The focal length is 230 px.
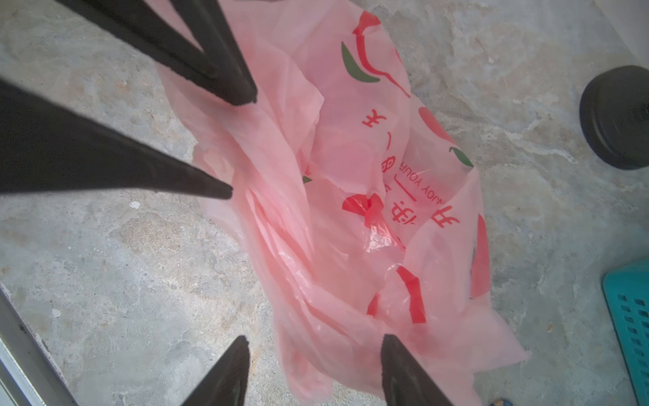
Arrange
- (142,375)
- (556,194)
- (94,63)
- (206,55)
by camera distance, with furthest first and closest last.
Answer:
(556,194) > (94,63) > (142,375) > (206,55)

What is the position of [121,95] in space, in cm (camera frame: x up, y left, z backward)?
(11.1, 20.0, -23.4)

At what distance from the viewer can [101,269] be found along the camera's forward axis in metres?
0.21

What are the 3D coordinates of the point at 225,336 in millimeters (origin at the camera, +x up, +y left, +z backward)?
(-112, 86, -218)

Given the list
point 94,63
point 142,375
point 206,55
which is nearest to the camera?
point 206,55

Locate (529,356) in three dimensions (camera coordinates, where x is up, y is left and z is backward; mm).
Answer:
(-144, -228, -241)

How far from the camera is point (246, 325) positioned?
0.724 ft

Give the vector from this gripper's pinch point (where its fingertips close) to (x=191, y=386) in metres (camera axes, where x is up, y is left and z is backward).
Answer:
(-0.101, 0.116, -0.115)

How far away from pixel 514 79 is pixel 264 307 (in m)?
0.38

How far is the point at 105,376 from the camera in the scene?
20.5cm

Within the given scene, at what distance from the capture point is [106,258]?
21.6cm

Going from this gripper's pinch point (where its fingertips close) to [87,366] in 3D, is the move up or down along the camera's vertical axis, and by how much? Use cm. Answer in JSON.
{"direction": "down", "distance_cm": 7.9}

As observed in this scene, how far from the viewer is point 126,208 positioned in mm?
222

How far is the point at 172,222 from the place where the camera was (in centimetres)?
22.5

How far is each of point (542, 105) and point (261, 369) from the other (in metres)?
0.42

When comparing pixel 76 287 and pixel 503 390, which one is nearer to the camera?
pixel 76 287

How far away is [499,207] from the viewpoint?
0.843ft

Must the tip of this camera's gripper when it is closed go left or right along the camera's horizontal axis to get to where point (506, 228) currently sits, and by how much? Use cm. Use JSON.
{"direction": "right", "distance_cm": 21.4}

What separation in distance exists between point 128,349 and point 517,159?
1.470 feet

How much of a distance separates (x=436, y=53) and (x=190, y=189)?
317 millimetres

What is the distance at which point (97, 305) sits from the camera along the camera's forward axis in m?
0.21

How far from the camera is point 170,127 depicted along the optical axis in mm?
235

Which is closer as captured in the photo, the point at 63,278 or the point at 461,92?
the point at 63,278

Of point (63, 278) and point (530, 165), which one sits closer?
point (63, 278)

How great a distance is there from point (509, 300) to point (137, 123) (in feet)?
1.41

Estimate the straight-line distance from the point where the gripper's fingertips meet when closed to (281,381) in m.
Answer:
0.16
